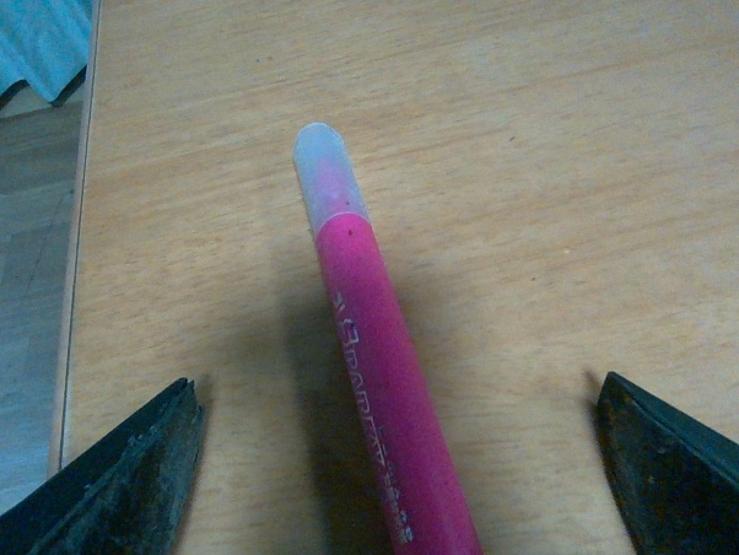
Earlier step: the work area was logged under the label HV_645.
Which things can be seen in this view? A pink pen-like stick with a translucent end, a wooden surface, two dark gripper fingertips and a bit of blue fabric-like material are in view.
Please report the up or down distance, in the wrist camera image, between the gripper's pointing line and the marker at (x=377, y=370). Up: 0.012 m.
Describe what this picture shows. A pink pen-like object with a translucent end lies on a light wood-grain surface between two dark gripper fingers.
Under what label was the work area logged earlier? The work area was logged under the label HV_645.
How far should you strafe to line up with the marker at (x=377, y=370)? Left: 0.003 m.
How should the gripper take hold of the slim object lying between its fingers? Close gently across its narrow barrel.
